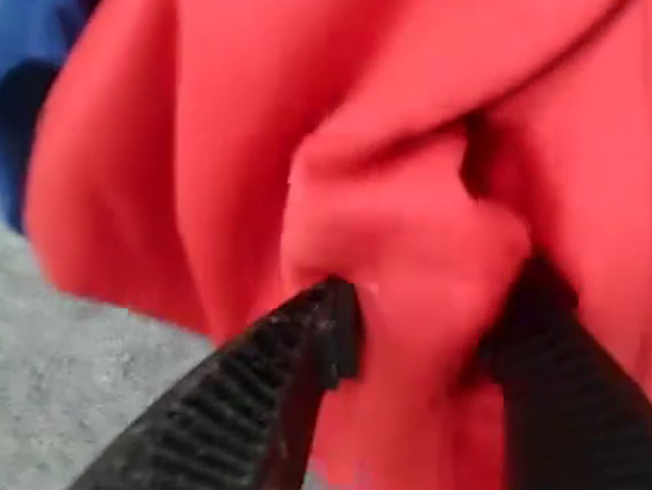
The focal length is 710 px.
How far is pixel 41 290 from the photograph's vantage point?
8.10 inches

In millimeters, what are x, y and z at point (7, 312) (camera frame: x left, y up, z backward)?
(90, -19, -209)

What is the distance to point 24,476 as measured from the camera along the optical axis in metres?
0.226

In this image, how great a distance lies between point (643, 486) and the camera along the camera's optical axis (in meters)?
0.080

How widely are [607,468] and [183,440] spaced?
0.174ft

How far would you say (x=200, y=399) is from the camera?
10.2cm

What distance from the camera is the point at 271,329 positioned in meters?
0.118

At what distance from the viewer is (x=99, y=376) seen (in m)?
0.212

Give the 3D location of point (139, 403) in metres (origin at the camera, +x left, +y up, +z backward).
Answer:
(0.054, -0.046, -0.213)

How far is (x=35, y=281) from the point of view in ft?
0.673

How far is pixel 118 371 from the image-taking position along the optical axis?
0.210 metres

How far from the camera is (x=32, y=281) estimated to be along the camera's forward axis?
205mm

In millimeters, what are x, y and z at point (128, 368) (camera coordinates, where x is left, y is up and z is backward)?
(56, -35, -210)
